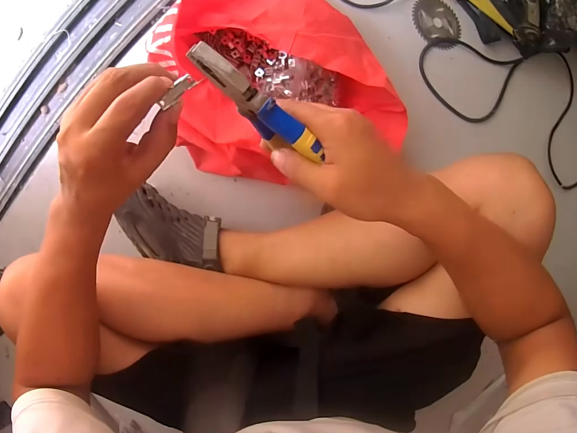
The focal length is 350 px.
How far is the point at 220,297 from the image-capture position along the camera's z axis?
446 millimetres

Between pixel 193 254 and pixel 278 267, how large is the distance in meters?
0.12

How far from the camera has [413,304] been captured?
402 millimetres

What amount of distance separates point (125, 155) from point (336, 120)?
0.16 meters

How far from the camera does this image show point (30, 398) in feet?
0.78

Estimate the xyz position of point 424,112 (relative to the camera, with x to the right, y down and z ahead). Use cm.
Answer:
(24.1, -17.1, 54.8)

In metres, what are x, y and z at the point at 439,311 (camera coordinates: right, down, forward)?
(0.192, 0.114, 0.391)

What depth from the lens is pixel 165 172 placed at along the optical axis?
0.54m

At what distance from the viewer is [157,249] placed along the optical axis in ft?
1.51

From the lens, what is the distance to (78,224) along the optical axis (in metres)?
0.25

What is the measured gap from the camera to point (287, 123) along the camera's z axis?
26.2cm

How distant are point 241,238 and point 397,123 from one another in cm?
27.9

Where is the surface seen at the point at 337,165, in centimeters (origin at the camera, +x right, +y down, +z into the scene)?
(3.7, -3.7, 25.8)

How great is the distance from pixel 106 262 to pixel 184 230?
4.83 inches

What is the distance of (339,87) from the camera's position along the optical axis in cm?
51.7

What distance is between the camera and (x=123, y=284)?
0.38m
